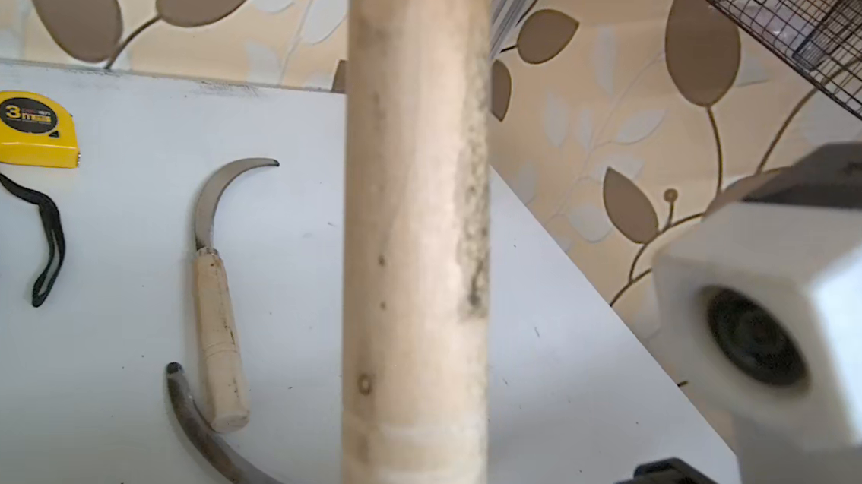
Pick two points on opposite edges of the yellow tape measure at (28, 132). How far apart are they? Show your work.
True span ≈ 5.4 cm
Edge pixels: (26, 165), (31, 93)
Apparent span = √((31 − 26)² + (165 − 93)²) = 72 px
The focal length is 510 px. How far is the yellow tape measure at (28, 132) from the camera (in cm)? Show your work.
Distance from the camera = focal length × true span / apparent span = 510 × 5.4 / 72 = 38.2 cm
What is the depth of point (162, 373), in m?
0.33
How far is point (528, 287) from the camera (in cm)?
59.5
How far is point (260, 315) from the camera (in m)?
0.39
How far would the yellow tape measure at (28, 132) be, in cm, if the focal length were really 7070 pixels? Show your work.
Distance from the camera = focal length × true span / apparent span = 7070 × 5.4 / 72 = 530.2 cm
